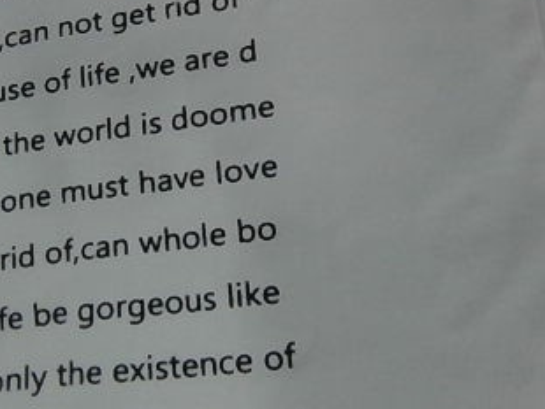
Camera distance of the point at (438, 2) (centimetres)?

~29.2 centimetres.

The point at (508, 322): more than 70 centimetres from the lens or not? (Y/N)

N.

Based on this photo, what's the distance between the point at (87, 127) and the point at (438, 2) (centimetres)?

~14.1 centimetres.

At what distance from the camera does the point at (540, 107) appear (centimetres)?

~28.1 centimetres.

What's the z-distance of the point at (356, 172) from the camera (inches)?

~11.4 inches.

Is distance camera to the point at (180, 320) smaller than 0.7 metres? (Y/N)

Y.

